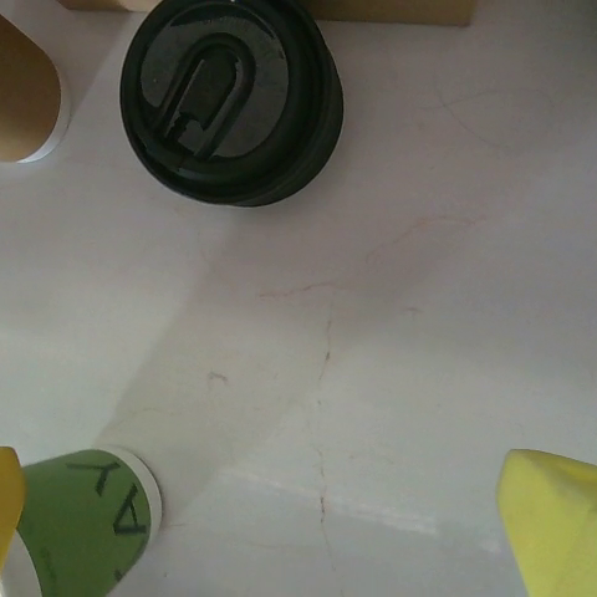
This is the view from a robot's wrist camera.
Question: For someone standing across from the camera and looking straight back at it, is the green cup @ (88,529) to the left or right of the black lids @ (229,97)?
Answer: right

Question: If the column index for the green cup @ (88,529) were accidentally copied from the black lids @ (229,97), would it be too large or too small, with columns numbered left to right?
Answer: too large

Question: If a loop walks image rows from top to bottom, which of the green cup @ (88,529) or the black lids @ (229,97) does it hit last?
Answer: the green cup

